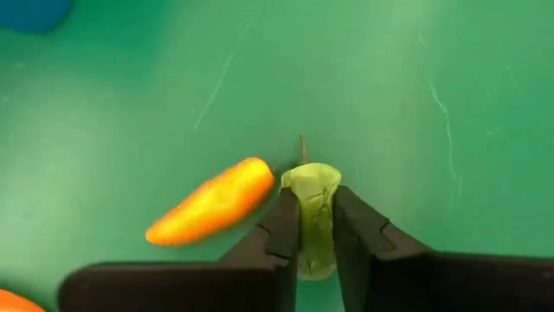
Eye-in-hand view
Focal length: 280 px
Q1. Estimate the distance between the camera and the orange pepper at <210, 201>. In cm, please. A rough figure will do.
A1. 11

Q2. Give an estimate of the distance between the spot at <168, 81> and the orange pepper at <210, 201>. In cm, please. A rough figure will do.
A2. 6

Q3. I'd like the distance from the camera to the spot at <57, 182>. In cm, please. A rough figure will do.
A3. 12

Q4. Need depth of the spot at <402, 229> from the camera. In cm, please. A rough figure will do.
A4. 11

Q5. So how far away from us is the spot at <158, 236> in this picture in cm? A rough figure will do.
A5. 11

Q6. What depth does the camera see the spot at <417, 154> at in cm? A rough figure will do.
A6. 11

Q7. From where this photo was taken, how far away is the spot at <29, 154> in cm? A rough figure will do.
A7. 12

